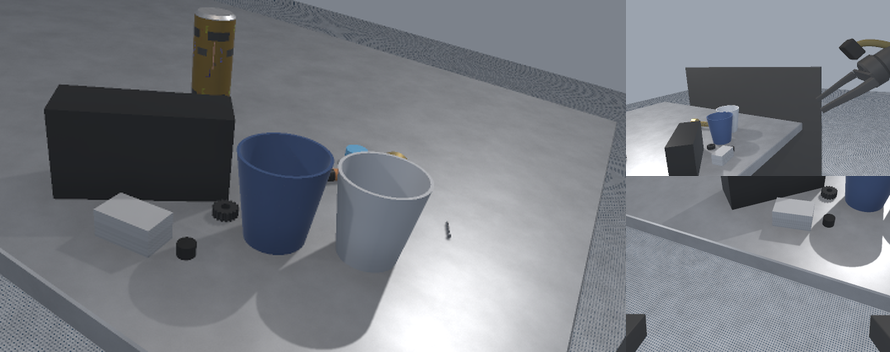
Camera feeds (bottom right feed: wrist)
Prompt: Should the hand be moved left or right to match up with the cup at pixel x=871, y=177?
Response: Right

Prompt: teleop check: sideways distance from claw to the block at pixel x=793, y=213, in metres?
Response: Right 0.048 m

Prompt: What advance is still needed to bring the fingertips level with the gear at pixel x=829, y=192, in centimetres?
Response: 33.7 cm

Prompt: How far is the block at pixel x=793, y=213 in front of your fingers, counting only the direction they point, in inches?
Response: 10.6 in

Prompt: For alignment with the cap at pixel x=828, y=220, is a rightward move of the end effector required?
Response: Yes

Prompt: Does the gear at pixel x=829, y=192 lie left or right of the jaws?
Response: Right

